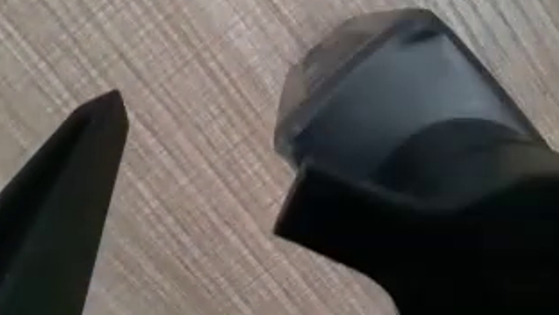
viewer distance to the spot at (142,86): 194mm
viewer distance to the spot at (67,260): 98mm
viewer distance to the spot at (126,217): 204mm
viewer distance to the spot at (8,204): 91mm
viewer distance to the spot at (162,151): 199mm
